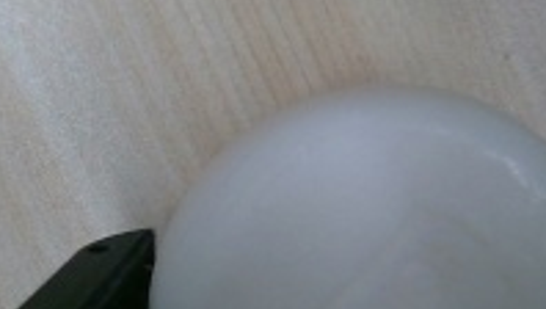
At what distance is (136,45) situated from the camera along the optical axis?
10.8 cm

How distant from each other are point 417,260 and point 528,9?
62 millimetres

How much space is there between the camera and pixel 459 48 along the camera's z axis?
0.346ft

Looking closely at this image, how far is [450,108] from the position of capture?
68 millimetres

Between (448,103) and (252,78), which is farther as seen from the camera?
(252,78)

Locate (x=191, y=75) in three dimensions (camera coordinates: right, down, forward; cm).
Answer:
(-1.4, -1.3, 10.8)

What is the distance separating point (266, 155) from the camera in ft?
0.222

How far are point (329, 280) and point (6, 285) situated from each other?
74 millimetres

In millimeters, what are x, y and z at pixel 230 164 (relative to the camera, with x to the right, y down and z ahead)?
(-5, 1, 70)

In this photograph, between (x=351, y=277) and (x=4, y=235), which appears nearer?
(x=351, y=277)

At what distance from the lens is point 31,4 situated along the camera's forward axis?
10.9 centimetres

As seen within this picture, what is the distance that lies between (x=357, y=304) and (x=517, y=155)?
2.4cm

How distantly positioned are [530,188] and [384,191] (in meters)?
0.016

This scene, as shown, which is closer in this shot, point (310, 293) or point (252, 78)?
point (310, 293)

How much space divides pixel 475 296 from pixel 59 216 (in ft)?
0.254

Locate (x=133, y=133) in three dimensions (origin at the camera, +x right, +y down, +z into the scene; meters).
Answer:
(-0.025, -0.003, 0.109)

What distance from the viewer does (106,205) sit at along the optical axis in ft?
0.363

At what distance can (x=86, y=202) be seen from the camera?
111mm

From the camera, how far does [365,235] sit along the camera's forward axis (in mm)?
64

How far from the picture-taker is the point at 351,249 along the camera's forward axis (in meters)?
0.064

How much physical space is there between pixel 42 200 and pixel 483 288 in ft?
0.264
